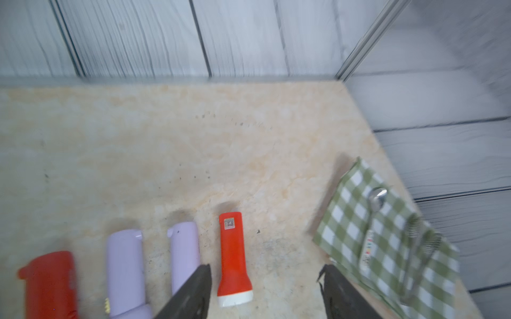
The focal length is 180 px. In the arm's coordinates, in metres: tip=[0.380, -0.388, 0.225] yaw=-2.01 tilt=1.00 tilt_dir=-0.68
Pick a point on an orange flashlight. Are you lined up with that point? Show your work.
Orange flashlight: at (232, 254)
Spot straight below the gripper: (214, 270)
Offset right in the picture ≈ 0.019 m
Offset up in the picture ≈ 0.019 m
Picture right, in the arm's axes = (cos(yaw), sin(yaw)) = (cos(-2.01), sin(-2.01)) = (-0.425, -0.905)
Picture up, in the arm's axes = (-sin(yaw), cos(yaw)) = (0.905, -0.425)
Move = offset right · picture right + offset up · picture up = 0.019 · (-0.425, -0.905) + 0.019 · (0.905, -0.425) = (0.009, -0.025) m
Goal = tip + move = (0.380, -0.388) + (0.009, -0.025) = (0.389, -0.413) m
Distance to move = √(0.009² + (-0.025)²) = 0.027 m
Lined up (within 0.02 m)? 0.027 ≥ 0.02, so no
